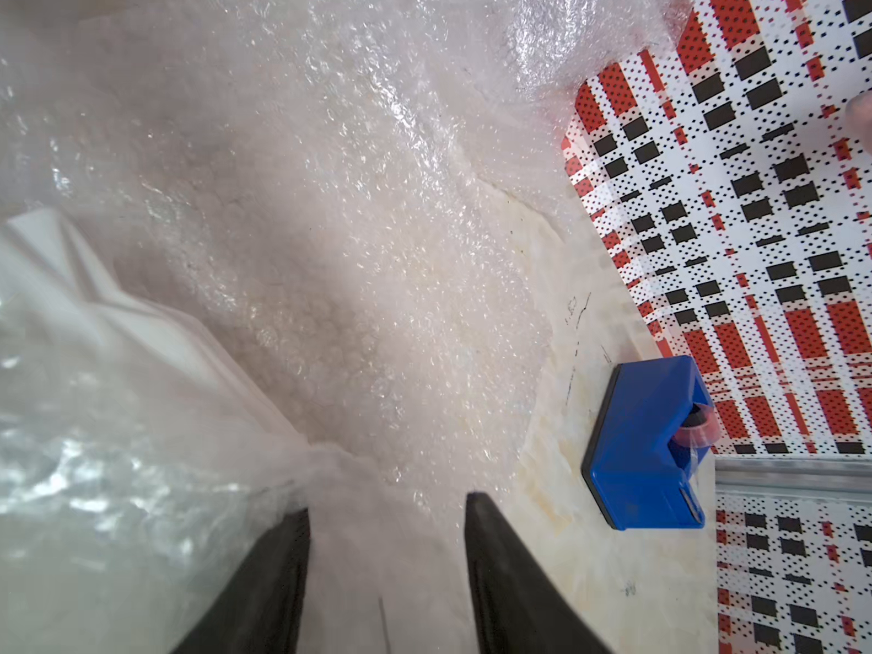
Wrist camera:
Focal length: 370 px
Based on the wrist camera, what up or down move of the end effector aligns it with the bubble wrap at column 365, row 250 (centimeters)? up: 2.4 centimetres
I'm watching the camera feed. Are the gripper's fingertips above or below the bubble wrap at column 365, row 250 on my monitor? below
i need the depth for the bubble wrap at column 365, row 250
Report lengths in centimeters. approx. 21.7 centimetres
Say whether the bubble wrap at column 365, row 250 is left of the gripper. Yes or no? yes
